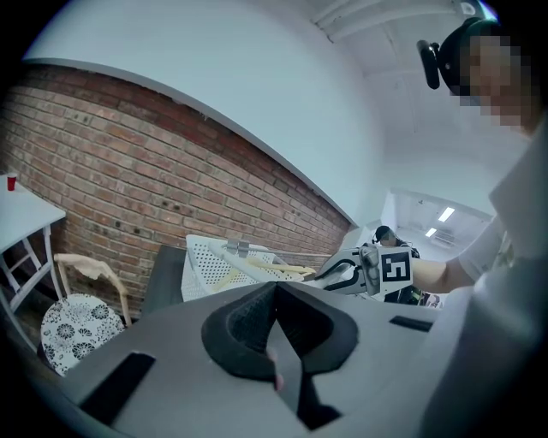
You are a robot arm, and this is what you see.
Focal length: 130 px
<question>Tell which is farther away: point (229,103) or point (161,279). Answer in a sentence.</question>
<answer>My answer is point (229,103).</answer>
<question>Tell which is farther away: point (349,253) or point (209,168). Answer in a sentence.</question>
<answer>My answer is point (209,168).</answer>
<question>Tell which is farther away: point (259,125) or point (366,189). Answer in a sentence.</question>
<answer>My answer is point (366,189).</answer>
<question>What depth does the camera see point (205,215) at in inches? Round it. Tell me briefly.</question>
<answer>Looks like 25 inches.</answer>
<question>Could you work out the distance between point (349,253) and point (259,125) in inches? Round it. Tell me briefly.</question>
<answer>25 inches</answer>
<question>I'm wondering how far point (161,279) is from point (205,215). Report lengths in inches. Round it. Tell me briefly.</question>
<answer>15 inches or so.</answer>
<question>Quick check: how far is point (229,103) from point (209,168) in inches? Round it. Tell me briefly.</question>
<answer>Around 13 inches, point to point.</answer>
